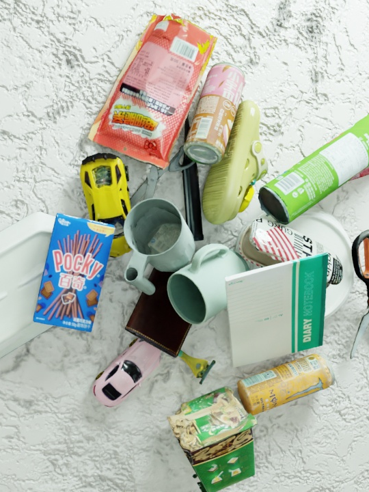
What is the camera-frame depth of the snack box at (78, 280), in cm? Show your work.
Edge pixels: (86, 219), (62, 327)
Actual span parallel to the image plane ≈ 15.7 cm
Span in pixels = sqrt((86 - 62)^2 + (327 - 219)^2) = 111 px
Focal length ≈ 630 px
Distance from the camera = focal length * actual span / span in pixels = 630 * 15.7 / 111 = 89.1 cm
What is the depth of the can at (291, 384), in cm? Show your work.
Edge pixels: (240, 400), (329, 367)
Actual span parallel to the image plane ≈ 14.9 cm
Span in pixels = sqrt((329 - 240)^2 + (400 - 367)^2) = 95 px
Distance from the camera = focal length * actual span / span in pixels = 630 * 14.9 / 95 = 98.8 cm
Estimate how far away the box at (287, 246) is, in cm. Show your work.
Edge pixels: (237, 242), (342, 265)
Actual span parallel to the image plane ≈ 16.1 cm
Span in pixels = sqrt((342 - 237)^2 + (265 - 242)^2) = 107 px
Distance from the camera = focal length * actual span / span in pixels = 630 * 16.1 / 107 = 94.8 cm
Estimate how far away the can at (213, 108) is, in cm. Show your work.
Edge pixels: (231, 64), (198, 163)
Actual span parallel to the image plane ≈ 15.0 cm
Span in pixels = sqrt((231 - 198)^2 + (163 - 64)^2) = 104 px
Distance from the camera = focal length * actual span / span in pixels = 630 * 15.0 / 104 = 90.9 cm
